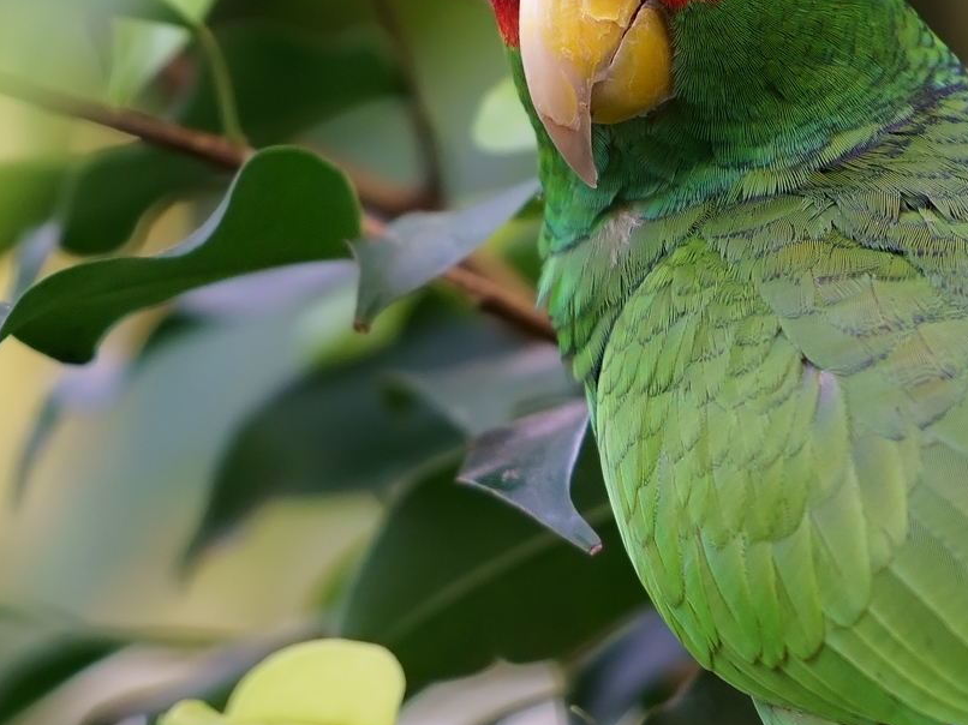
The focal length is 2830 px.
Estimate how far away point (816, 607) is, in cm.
43.7
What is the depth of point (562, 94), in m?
0.493
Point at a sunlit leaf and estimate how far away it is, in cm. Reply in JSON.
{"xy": [215, 251], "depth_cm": 45.2}
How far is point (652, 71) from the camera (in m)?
0.505
